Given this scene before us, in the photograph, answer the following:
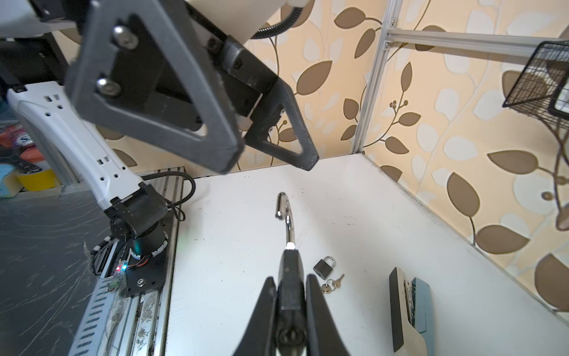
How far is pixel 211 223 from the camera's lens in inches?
20.49

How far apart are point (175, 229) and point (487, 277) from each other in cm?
73.7

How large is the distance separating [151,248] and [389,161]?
79.3 cm

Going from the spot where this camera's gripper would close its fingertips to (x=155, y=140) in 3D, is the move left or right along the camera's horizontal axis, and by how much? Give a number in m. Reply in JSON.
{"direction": "left", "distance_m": 0.057}

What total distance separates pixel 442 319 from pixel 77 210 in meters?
0.869

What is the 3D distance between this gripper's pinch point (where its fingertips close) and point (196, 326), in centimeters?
35.6

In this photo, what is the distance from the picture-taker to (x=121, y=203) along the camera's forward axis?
34.0cm

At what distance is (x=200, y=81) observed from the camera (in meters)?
0.076

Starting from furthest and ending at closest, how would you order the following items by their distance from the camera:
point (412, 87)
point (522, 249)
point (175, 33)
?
point (412, 87), point (522, 249), point (175, 33)

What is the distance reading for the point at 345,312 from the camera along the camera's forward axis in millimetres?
374

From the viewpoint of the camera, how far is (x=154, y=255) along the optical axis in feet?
1.387

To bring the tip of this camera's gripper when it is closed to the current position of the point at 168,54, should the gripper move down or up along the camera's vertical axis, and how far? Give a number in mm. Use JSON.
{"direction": "up", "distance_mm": 93}

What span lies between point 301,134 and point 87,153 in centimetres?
36.8

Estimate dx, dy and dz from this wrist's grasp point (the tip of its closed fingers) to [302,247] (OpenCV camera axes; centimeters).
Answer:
(2.6, 11.7, 38.8)

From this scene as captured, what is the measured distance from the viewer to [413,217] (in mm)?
587

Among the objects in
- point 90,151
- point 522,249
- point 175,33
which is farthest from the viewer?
point 522,249

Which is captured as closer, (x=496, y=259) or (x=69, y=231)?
(x=69, y=231)

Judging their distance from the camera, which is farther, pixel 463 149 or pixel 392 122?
pixel 392 122

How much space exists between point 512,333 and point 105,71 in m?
0.644

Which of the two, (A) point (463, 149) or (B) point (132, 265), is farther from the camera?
(A) point (463, 149)

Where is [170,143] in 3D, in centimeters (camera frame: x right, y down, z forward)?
(-5.1, -1.2, 8.4)

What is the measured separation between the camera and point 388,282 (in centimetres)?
42.5

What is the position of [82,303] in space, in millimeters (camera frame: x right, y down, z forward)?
(-372, 216, 354)

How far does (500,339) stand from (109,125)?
0.606 meters

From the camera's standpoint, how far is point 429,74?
0.599 meters

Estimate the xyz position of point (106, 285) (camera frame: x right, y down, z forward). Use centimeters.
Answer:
(-35.0, 19.8, 37.6)

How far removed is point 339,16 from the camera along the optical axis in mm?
635
